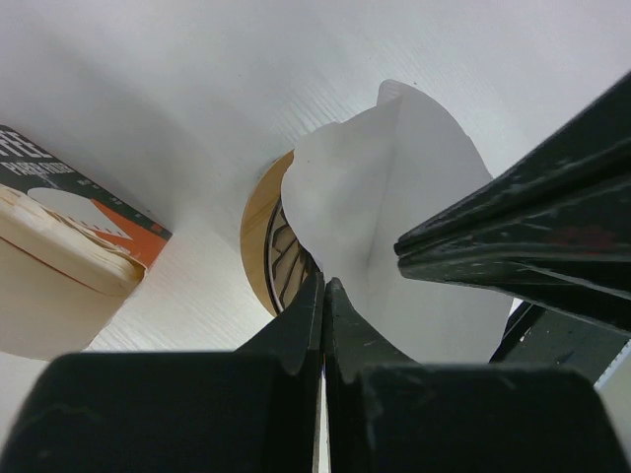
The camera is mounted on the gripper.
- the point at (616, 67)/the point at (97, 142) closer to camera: the point at (97, 142)
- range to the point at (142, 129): 28.3 cm
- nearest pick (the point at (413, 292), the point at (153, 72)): the point at (413, 292)
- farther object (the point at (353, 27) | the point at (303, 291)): the point at (353, 27)
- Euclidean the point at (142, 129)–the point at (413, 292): 23.0 cm
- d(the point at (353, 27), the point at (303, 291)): 27.4 cm
